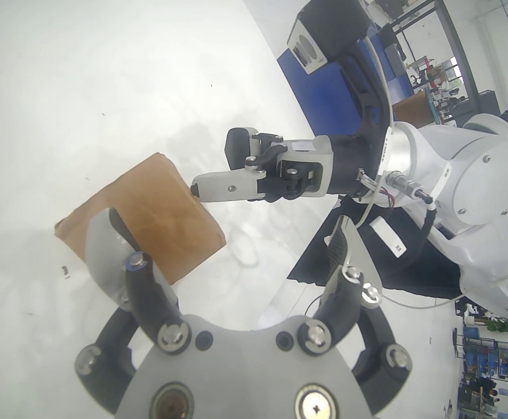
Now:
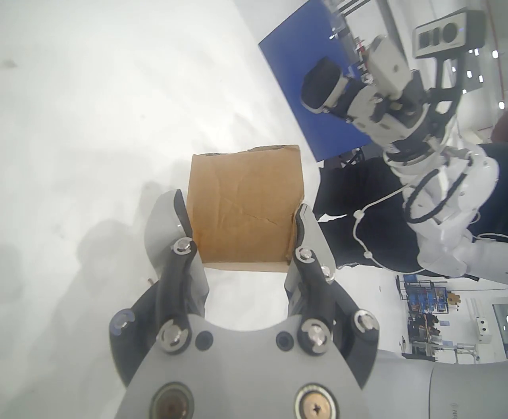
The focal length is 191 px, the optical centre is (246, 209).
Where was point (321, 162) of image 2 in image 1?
hidden
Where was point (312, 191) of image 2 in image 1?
[322, 210]
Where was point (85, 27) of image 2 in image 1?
[71, 39]
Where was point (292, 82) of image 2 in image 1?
[314, 91]
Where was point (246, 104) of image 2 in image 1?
[241, 110]
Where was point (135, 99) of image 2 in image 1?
[102, 99]
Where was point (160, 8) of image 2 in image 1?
[156, 21]
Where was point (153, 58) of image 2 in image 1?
[134, 64]
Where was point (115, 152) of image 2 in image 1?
[66, 144]
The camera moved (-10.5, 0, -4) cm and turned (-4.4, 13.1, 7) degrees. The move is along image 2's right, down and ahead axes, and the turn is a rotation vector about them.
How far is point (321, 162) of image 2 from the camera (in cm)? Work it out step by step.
In image 1: hidden, so can't triangulate
Depth ≈ 64.2 cm
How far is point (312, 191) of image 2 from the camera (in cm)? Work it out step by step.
In image 1: (322, 210)
Lens distortion: small
With the camera's turn undone = (322, 210) rotated by (4.4, -13.1, -7) degrees = (274, 189)
Disparity in x = 274 − 312 = -38 px
Pixels from centre = 274 − 246 = 28 px
Depth = (focal length × move right − pixels from centre × move ahead) ÷ disparity = (191 × (-10.5) − 28 × (-4)) ÷ (-38) = (-2005.5 − (-112)) ÷ (-38) = -1893.5 ÷ (-38) = 49.8 cm
